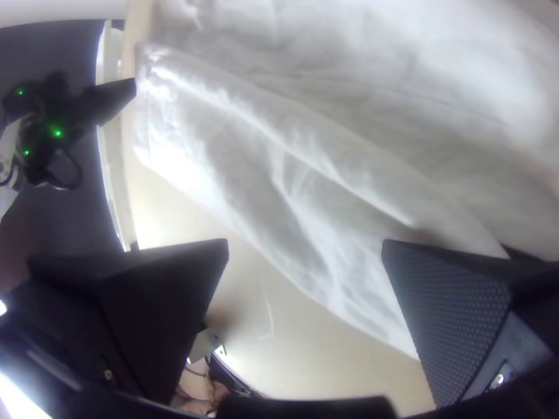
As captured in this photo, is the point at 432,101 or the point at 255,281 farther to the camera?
the point at 255,281

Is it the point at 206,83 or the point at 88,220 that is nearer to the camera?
the point at 206,83

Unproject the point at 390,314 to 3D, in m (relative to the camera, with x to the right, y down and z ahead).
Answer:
(0.063, 0.064, 0.138)

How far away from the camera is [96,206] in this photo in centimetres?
91.0

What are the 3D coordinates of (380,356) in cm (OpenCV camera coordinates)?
(7.5, 11.8, 17.5)

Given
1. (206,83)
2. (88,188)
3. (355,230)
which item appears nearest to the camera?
(355,230)

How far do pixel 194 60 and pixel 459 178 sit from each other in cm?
21.0

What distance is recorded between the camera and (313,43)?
0.456ft

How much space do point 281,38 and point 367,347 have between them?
0.773 feet

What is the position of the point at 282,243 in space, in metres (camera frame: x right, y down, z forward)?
(0.002, 0.023, 0.184)

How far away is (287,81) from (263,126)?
0.03 m

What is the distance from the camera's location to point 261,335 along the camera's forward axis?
0.936 feet

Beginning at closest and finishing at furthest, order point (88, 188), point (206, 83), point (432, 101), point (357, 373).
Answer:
point (432, 101) → point (206, 83) → point (357, 373) → point (88, 188)

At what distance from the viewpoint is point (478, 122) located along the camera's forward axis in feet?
0.30

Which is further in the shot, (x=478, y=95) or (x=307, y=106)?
(x=307, y=106)

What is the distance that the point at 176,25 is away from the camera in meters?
0.24

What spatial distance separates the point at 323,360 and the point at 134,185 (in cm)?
44.1

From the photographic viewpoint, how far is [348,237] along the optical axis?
13.7 centimetres

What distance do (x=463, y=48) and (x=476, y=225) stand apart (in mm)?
81

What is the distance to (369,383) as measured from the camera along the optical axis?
194mm

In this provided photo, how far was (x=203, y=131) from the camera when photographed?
20.2 centimetres

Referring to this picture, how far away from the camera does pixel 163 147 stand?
0.26 m

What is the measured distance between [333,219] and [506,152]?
3.80 inches
